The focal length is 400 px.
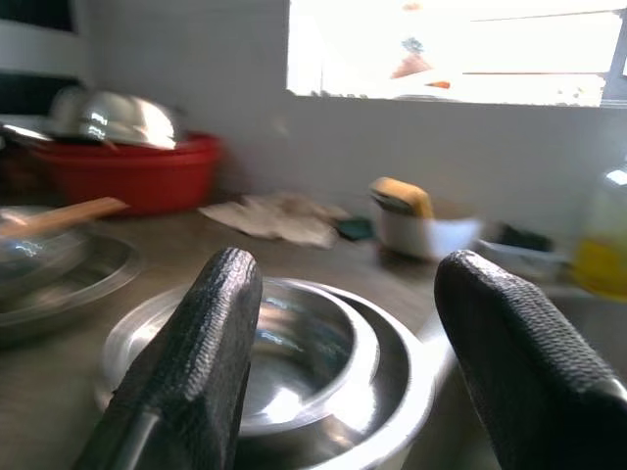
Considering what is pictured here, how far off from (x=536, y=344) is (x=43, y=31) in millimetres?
1115

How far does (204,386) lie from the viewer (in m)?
0.056

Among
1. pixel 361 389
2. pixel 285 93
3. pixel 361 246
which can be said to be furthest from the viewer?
pixel 285 93

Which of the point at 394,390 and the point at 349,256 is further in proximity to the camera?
the point at 349,256

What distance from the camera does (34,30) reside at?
850 mm

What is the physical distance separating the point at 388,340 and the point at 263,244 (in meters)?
0.284

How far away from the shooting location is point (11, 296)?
277 mm

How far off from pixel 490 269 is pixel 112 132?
2.025ft

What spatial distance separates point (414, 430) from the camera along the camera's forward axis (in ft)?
0.616

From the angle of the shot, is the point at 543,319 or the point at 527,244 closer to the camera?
the point at 543,319

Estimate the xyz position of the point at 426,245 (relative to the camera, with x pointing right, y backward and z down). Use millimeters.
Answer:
(130, -464, 19)

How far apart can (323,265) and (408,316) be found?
0.132m

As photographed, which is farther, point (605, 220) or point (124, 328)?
point (605, 220)

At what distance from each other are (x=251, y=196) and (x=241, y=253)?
69.4cm

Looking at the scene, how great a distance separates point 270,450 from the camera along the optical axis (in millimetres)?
172

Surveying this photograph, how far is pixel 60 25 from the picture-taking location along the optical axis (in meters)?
0.881

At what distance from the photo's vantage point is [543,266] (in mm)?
432

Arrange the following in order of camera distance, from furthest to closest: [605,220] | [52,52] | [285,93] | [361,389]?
[52,52] > [285,93] > [605,220] > [361,389]

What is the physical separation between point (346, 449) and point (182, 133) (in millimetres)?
581

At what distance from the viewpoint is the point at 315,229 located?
1.841ft

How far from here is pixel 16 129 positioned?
0.512 meters

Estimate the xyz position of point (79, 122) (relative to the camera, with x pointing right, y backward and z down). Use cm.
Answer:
(-35.2, -58.3, -15.9)

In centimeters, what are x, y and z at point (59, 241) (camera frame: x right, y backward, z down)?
(-21.1, -32.2, 1.0)
